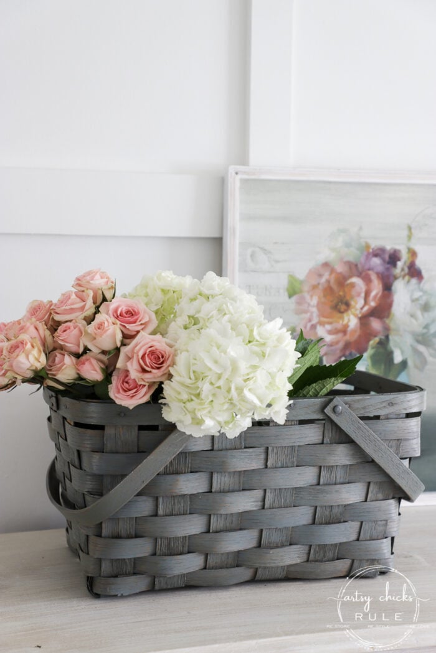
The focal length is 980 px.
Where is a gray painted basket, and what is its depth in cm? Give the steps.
Position in the image: (235, 490)
Edge pixels: (56, 505), (412, 474)
Size in pixels = sqrt((412 - 56)^2 + (505 - 474)^2) = 357 px
True size: about 34.6 cm
Depth = focal length * true size / size in pixels = 980 * 34.6 / 357 = 95.0 cm
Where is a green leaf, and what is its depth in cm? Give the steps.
Position in the image: (327, 377)
Edge pixels: (291, 395), (361, 357)
Size in pixels = sqrt((361 - 291)^2 + (395 - 357)^2) = 80 px
True size: about 8.1 cm
Depth = focal length * true size / size in pixels = 980 * 8.1 / 80 = 99.2 cm
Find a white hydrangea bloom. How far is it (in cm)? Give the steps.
Position in the image: (225, 361)
Edge pixels: (220, 277), (230, 436)
Size in pixels = sqrt((230 - 220)^2 + (436 - 277)^2) = 159 px
True size: about 14.4 cm
Depth = focal length * true size / size in pixels = 980 * 14.4 / 159 = 88.8 cm
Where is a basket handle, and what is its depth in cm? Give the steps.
Position in the image: (123, 486)
Edge pixels: (63, 514), (189, 438)
Size in pixels = sqrt((189 - 63)^2 + (514 - 438)^2) = 147 px
True size: about 13.7 cm
Depth = focal length * true size / size in pixels = 980 * 13.7 / 147 = 91.3 cm
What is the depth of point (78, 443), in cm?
91.9
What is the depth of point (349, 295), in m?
1.26
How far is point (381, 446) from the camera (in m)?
0.97
